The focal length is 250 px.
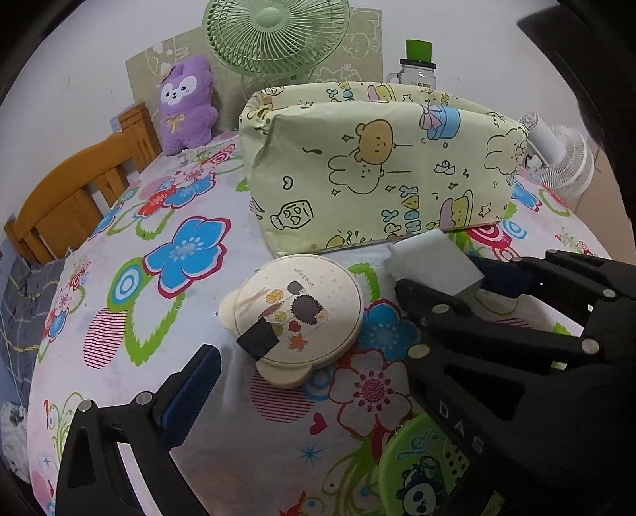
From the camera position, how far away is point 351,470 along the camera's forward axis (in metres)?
0.083

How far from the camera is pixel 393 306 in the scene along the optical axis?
0.449 ft

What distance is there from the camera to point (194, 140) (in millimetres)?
381

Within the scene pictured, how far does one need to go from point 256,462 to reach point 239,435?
0.053ft

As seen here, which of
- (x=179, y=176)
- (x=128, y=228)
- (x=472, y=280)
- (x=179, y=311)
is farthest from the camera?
(x=179, y=176)

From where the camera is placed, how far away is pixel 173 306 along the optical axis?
0.148m

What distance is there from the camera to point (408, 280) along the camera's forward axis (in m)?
0.126

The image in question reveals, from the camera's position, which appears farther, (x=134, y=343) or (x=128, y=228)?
(x=128, y=228)

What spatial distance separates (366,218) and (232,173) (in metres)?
0.212

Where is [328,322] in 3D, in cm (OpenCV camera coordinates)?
(0.4, 2.3, 12.4)

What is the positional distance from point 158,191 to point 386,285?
33.4 centimetres

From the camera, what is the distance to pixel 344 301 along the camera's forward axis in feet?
0.429

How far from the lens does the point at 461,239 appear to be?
169mm

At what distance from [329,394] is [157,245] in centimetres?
20.1

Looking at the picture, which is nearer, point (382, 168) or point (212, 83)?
point (382, 168)

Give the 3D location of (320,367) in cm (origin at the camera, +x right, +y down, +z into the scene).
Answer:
(0.0, 4.4, 11.5)

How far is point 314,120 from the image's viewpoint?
0.296 ft
